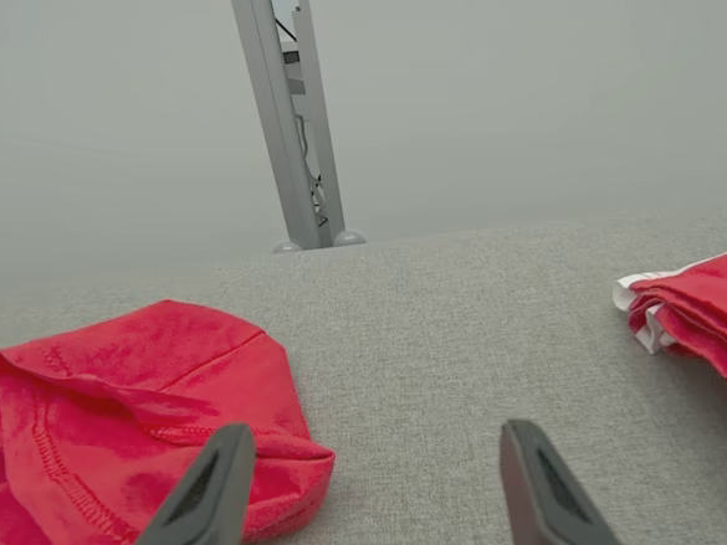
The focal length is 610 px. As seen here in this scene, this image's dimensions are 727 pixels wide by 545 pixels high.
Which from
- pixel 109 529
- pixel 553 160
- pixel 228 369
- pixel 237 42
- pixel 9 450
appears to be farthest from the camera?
pixel 553 160

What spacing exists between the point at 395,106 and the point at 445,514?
53.7 centimetres

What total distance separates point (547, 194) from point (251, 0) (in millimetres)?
364

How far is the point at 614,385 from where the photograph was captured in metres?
0.25

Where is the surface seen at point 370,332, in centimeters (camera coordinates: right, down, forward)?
(0.3, 3.1, 31.4)

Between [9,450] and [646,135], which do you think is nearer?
[9,450]

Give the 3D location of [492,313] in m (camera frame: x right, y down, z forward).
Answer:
(0.066, 0.021, 0.317)

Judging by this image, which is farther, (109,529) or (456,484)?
(456,484)

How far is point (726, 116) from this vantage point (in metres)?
0.67

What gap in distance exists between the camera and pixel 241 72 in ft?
2.15

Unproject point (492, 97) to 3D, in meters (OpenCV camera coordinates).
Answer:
(0.132, -0.176, 0.670)

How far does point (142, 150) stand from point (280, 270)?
14.02 inches

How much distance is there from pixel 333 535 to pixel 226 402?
6.7 cm

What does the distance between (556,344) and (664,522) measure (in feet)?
0.35

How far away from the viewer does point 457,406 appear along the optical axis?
252 millimetres

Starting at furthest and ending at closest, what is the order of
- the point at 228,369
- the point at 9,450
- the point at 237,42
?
the point at 237,42 > the point at 228,369 > the point at 9,450

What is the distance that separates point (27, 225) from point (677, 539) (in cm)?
74.2

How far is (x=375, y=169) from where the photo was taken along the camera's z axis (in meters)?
0.71

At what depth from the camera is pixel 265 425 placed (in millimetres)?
222

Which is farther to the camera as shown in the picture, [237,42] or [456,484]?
[237,42]

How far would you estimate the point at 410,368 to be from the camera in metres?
0.28

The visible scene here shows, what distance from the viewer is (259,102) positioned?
0.67 metres

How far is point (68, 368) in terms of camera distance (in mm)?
229
